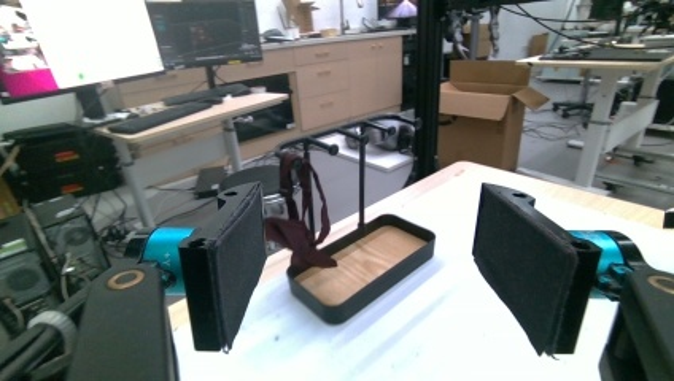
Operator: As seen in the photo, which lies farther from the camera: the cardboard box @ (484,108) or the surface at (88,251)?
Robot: cardboard box @ (484,108)
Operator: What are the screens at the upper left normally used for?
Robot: They are normally used for displaying what a computer is showing.
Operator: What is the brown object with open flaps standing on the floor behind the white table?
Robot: It is an open cardboard box.
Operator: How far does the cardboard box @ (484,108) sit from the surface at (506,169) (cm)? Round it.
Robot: 42
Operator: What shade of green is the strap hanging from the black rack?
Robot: It's dark maroon, not green.
